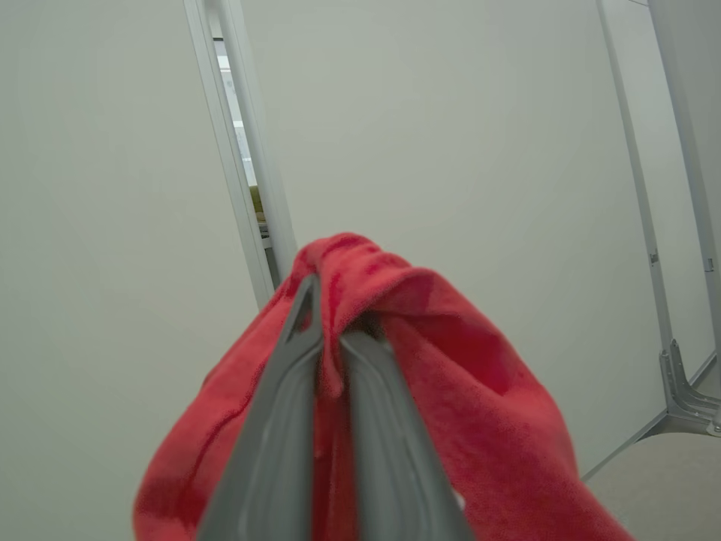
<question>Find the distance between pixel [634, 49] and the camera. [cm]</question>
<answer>92.0 centimetres.</answer>
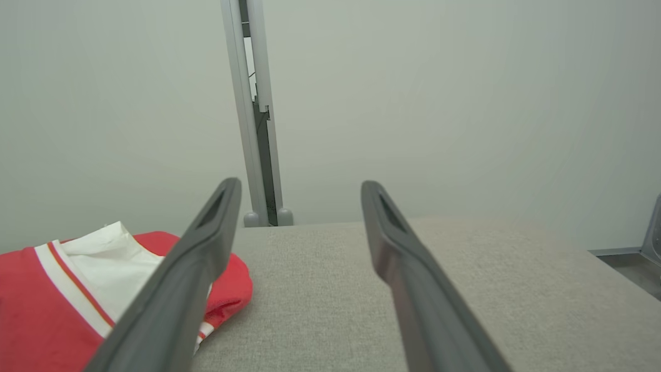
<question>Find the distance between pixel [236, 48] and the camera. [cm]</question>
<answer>61.0 centimetres.</answer>
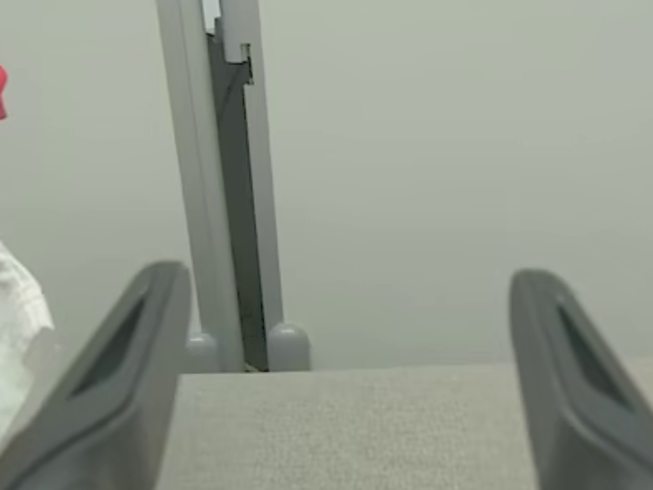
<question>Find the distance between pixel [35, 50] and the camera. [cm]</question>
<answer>67.1 centimetres.</answer>
